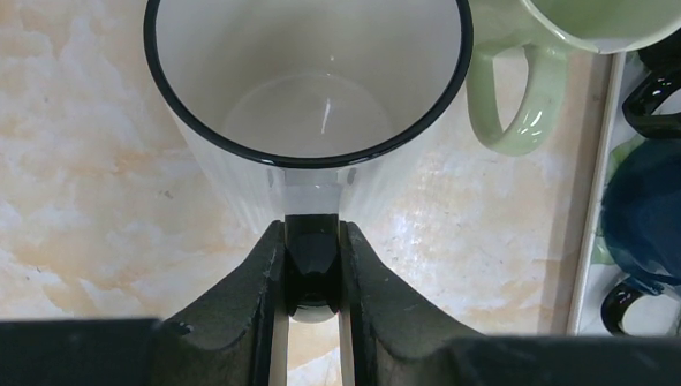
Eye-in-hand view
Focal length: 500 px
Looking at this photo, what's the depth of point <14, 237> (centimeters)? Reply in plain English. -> The z-distance from the camera to point <14, 237> is 22.2 cm.
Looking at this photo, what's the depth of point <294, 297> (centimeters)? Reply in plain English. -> The z-distance from the camera to point <294, 297> is 12.8 cm.
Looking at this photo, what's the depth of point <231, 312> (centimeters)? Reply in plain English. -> The z-distance from the camera to point <231, 312> is 8.1 cm.
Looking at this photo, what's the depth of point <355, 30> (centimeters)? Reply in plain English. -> The z-distance from the camera to point <355, 30> is 17.7 cm.
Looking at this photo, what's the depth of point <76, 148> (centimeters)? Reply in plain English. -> The z-distance from the camera to point <76, 148> is 21.9 cm.
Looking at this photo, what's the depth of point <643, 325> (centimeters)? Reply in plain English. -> The z-distance from the camera to point <643, 325> is 29.8 cm.
